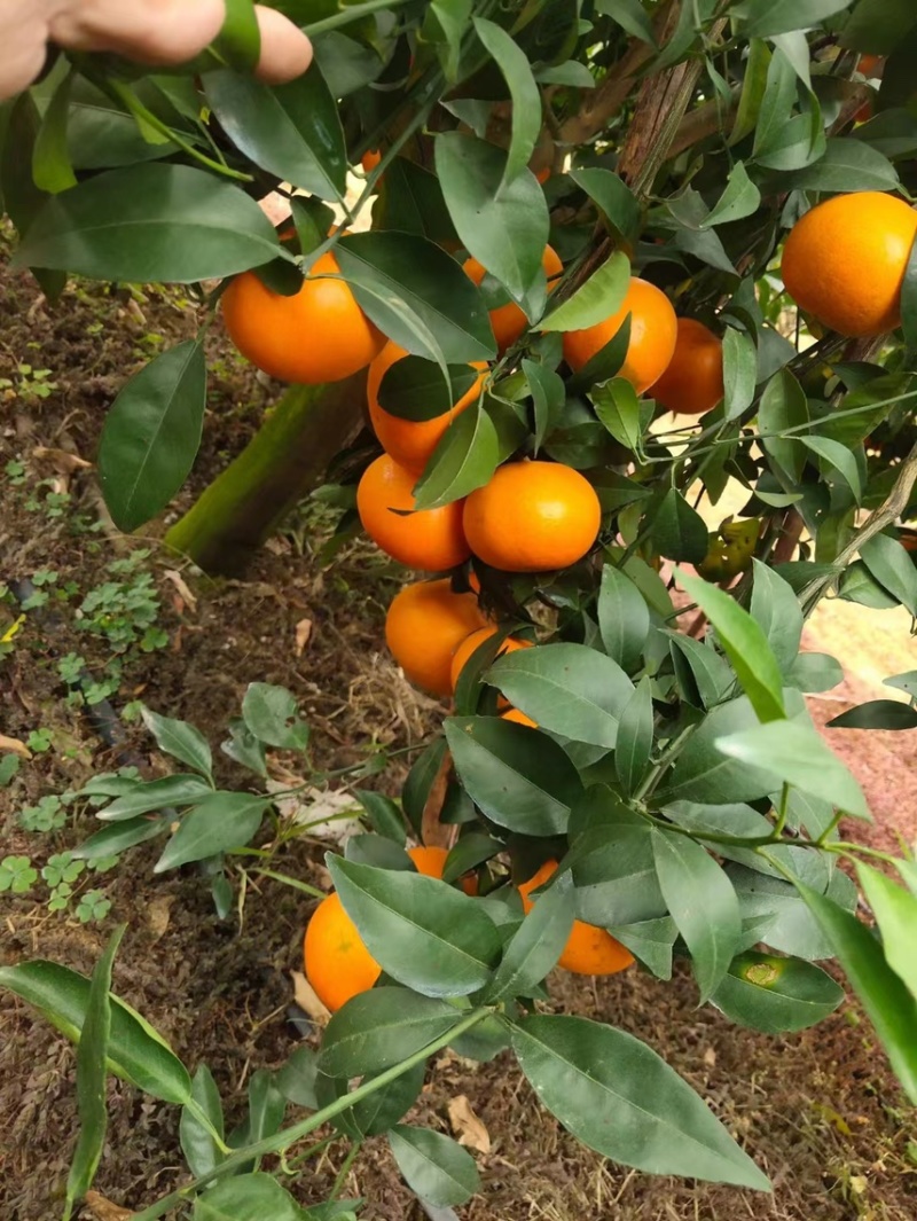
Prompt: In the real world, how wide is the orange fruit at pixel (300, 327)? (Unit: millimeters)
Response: 60 millimeters

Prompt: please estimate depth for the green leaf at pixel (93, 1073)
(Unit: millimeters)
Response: 341 millimeters

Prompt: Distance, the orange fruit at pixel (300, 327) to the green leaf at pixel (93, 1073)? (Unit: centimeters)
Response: 25.7 centimeters

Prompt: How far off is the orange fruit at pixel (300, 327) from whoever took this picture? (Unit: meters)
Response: 0.394 meters

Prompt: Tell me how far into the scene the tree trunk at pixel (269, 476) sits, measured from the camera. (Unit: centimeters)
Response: 85.7 centimeters

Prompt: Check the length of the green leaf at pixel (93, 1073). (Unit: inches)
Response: 3.6 inches

